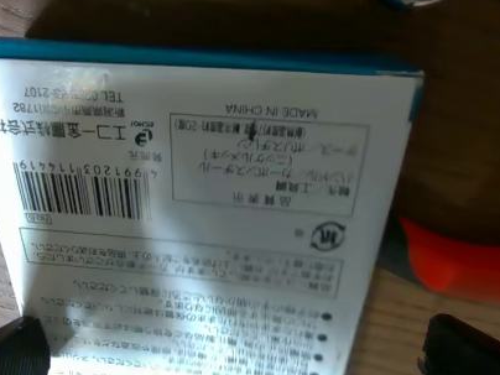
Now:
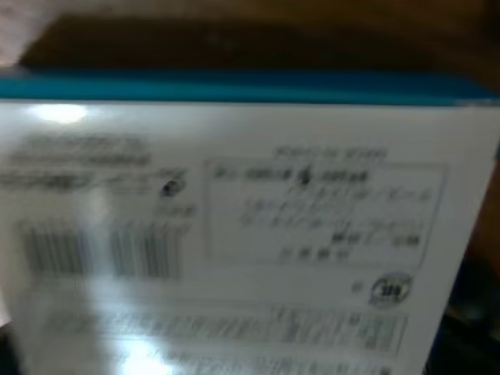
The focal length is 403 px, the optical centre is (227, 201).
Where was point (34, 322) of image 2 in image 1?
moved
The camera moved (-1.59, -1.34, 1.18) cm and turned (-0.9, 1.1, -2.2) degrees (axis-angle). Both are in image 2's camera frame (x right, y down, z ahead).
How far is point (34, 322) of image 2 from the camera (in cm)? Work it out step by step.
In image 1: it moved, so can't triangulate
Depth by eye ≈ 7.3 cm
